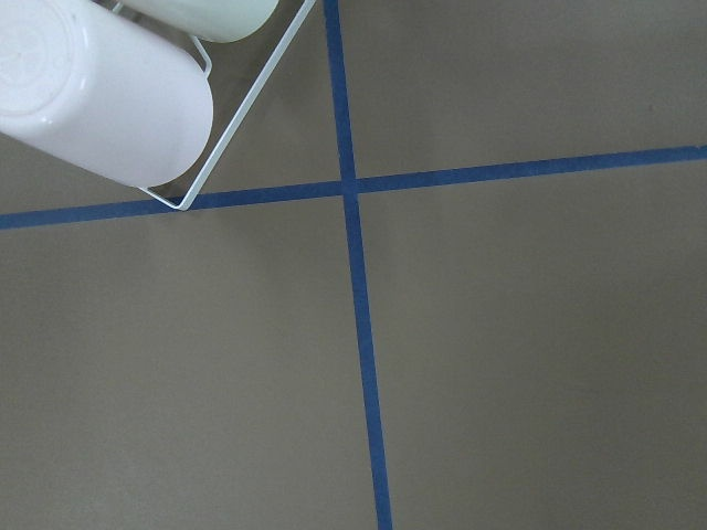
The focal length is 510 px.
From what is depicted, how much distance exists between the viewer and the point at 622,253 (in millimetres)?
343

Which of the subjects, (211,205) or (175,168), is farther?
(211,205)

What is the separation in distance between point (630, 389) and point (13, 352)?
41.7cm

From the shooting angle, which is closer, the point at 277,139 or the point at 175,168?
the point at 175,168

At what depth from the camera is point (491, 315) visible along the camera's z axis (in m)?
0.34

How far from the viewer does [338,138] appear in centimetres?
34.2

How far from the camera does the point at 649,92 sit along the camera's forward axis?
0.34m

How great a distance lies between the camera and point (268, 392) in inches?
13.68

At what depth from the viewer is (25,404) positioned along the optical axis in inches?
13.71

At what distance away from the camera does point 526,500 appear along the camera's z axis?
34.9 centimetres

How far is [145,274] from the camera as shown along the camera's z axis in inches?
13.58

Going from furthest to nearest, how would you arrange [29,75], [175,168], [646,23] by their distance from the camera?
[646,23], [175,168], [29,75]

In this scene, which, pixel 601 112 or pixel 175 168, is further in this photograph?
pixel 601 112

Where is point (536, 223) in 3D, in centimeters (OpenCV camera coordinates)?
(12.2, -3.0, 34.3)

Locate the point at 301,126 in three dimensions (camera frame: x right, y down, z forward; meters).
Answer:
(-0.035, -0.094, 0.342)

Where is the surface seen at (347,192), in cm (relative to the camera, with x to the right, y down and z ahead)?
(-0.4, -5.0, 34.3)

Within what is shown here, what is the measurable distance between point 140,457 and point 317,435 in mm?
121

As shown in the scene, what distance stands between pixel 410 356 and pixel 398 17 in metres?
0.23

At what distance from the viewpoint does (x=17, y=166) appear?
342 mm

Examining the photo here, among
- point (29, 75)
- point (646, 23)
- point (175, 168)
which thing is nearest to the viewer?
point (29, 75)

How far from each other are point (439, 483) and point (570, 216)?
0.20 meters

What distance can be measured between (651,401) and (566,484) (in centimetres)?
8.0

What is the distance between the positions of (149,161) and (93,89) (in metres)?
0.05
